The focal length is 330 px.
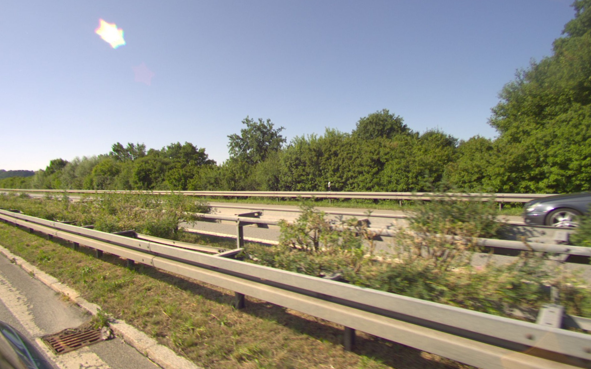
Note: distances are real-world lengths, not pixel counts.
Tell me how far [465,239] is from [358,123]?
3705 centimetres

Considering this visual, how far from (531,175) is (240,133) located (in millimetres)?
37106

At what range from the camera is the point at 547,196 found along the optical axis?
1212cm

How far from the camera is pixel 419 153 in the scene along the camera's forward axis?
18536mm

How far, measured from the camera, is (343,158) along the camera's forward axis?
834 inches

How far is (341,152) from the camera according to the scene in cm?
2208

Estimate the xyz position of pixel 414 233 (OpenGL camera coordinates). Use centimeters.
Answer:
(117, -47, -332)

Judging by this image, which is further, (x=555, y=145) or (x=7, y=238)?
(x=555, y=145)

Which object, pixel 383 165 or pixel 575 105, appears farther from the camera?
pixel 383 165

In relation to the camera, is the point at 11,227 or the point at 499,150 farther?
the point at 499,150

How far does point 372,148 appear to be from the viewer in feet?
67.7

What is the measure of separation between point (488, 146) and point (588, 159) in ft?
16.9

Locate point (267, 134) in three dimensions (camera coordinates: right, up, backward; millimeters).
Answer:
(-3967, 6804, -46304)

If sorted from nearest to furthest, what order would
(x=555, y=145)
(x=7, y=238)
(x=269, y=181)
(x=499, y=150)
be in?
(x=7, y=238) → (x=555, y=145) → (x=499, y=150) → (x=269, y=181)

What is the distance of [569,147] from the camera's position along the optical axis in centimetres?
1337

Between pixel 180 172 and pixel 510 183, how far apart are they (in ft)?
93.7

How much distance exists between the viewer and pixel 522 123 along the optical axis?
749 inches

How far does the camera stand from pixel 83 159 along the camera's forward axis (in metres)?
60.1

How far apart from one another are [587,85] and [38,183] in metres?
93.9

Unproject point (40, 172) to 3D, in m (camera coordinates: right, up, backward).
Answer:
(-59.60, 2.70, -75.70)

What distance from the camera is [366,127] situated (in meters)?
37.3

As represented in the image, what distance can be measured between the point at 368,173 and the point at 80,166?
58733mm

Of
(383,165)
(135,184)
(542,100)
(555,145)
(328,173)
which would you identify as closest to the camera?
(555,145)
